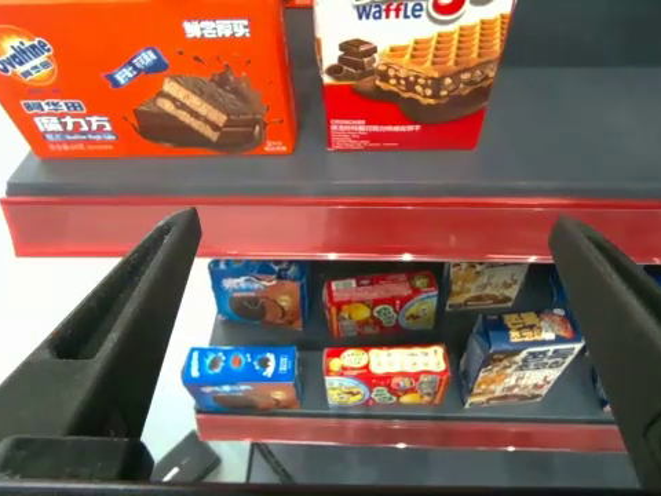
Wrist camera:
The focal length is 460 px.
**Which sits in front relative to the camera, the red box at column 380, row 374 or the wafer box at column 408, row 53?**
the wafer box

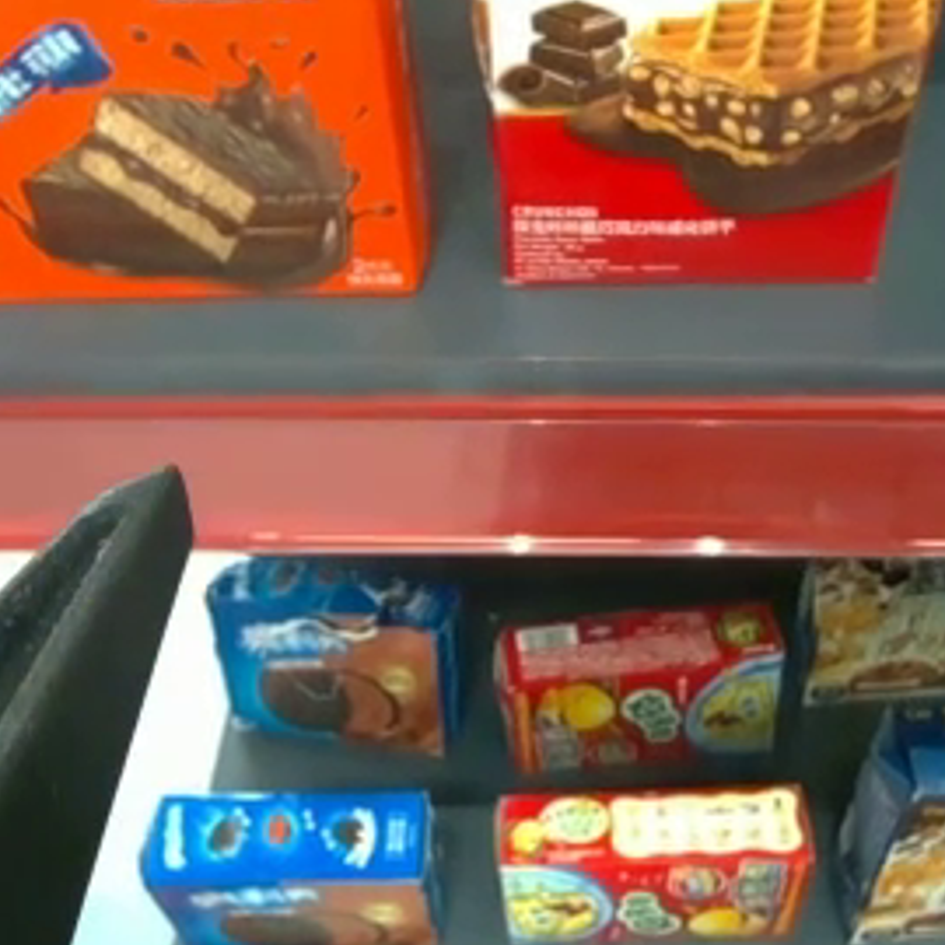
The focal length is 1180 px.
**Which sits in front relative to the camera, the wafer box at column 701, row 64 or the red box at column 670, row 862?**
the wafer box

